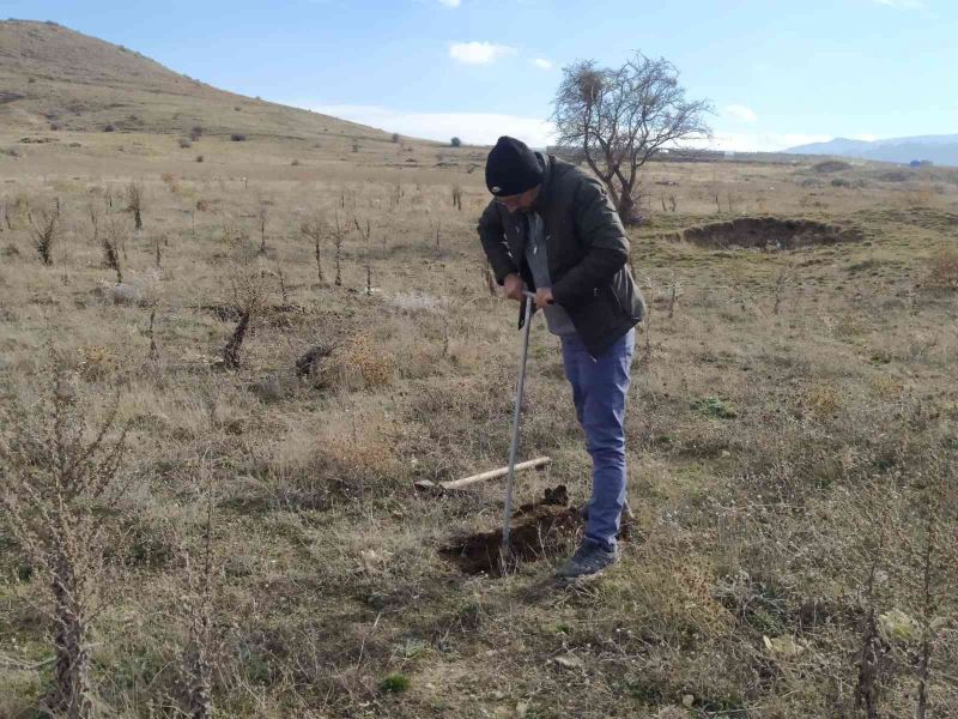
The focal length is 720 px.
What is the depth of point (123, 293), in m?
9.266
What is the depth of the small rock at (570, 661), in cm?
281.8
